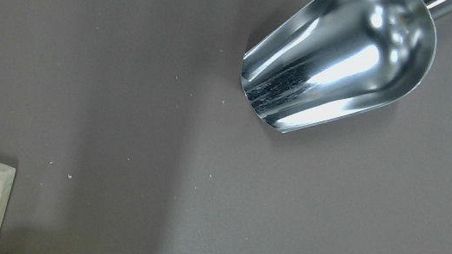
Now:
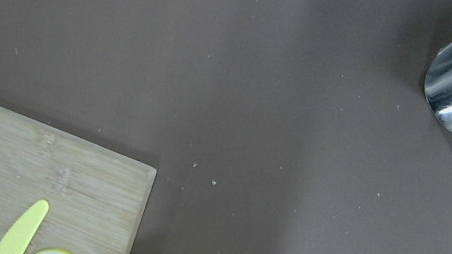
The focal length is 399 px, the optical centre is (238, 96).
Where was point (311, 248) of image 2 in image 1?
[157, 226]
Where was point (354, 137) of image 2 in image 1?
[188, 129]
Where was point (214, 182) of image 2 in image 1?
[69, 177]
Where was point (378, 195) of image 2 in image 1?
[210, 176]
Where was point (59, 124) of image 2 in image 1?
out of view
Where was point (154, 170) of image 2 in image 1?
[13, 169]
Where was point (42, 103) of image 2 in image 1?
out of view
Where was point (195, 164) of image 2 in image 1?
[51, 161]
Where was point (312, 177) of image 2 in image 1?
[155, 166]
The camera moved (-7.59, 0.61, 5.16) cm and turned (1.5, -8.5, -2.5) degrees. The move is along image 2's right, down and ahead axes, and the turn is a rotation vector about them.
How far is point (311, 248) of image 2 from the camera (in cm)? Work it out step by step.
Match in image 1: (157, 226)
Lens distortion: small
With the camera's turn undone = (157, 226) rotated by (-1.5, 8.5, 2.5) degrees = (211, 233)
Parallax in x = 211 - 311 = -100 px
Pixels from centre = 211 - 238 = -27 px
Depth = (focal length * move right - pixels from centre * move ahead) / parallax = (399 * (-7.59) - (-27) * 5.16) / (-100) = (-3028.41 - (-139.32)) / (-100) = -2889.09 / (-100) = 28.9 cm
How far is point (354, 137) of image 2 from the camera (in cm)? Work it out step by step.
Match in image 1: (188, 129)
Lens distortion: small
With the camera's turn undone = (188, 129) rotated by (-1.5, 8.5, 2.5) degrees = (246, 138)
Parallax in x = 246 - 354 = -108 px
Pixels from centre = 246 - 238 = 8 px
Depth = (focal length * move right - pixels from centre * move ahead) / parallax = (399 * (-7.59) - 8 * 5.16) / (-108) = (-3028.41 - 41.28) / (-108) = -3069.69 / (-108) = 28.4 cm
